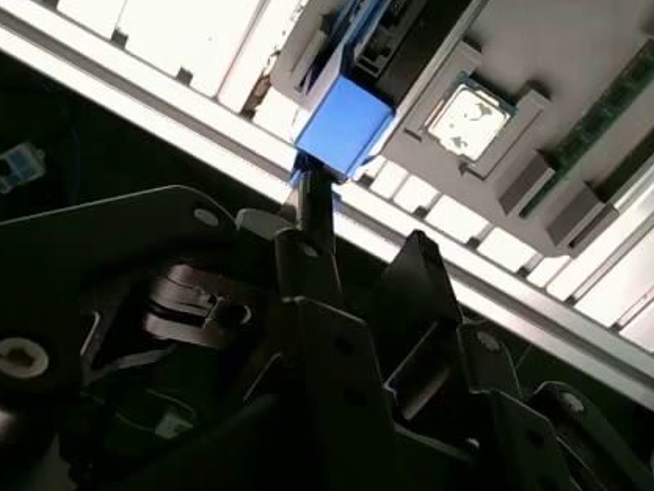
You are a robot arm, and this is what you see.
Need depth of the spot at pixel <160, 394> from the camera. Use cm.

That's 153.9 centimetres.

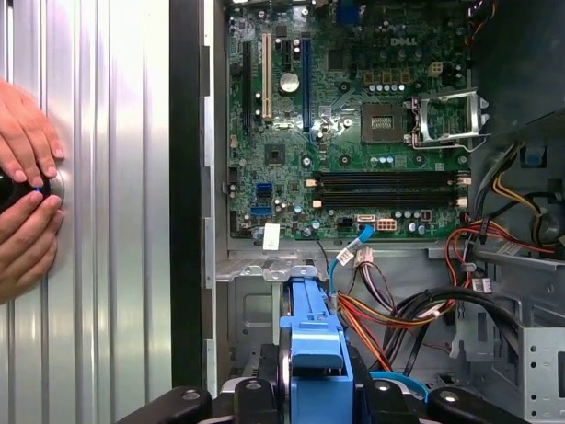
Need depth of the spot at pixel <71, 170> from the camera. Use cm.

That's 41.0 centimetres.

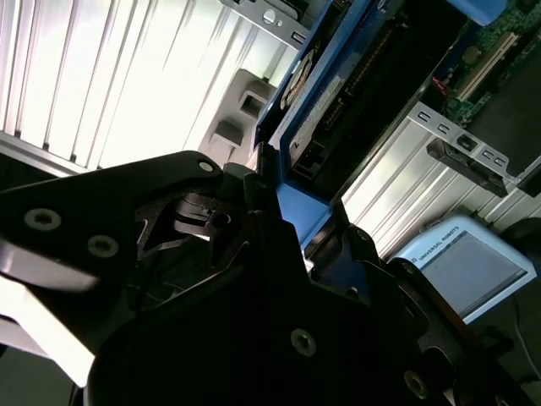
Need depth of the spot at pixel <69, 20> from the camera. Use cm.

That's 40.3 centimetres.

